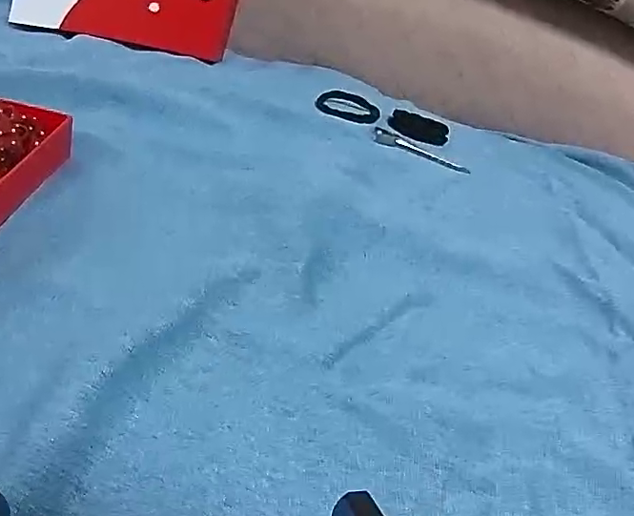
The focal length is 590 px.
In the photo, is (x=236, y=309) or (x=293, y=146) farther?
(x=293, y=146)

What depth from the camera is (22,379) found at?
0.209 meters

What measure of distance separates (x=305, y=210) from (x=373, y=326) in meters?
0.093

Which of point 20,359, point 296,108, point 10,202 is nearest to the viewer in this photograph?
point 20,359

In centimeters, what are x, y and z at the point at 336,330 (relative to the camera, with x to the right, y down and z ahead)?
(1.0, 3.5, 28.9)

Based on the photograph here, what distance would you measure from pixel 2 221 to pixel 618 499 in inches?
13.84

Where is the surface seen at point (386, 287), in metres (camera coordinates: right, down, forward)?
(0.039, 0.016, 0.326)

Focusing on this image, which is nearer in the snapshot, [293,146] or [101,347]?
[101,347]

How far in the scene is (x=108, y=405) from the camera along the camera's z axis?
0.694ft

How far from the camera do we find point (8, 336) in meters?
0.224

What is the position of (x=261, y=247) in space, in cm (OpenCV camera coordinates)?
(-3.0, -0.6, 31.9)

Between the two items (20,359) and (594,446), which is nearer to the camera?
(20,359)

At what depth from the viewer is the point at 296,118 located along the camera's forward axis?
467mm

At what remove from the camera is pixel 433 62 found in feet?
2.043

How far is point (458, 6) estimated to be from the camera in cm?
59.5

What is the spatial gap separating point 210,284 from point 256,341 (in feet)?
0.132

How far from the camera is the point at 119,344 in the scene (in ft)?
0.782

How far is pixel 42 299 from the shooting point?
0.247 meters

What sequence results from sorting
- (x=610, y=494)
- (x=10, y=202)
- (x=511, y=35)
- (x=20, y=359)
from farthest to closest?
1. (x=511, y=35)
2. (x=10, y=202)
3. (x=610, y=494)
4. (x=20, y=359)

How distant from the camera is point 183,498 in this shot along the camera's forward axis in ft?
0.629

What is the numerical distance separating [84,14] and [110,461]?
490 millimetres

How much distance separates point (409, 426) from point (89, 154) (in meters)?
0.256

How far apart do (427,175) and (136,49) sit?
307 mm
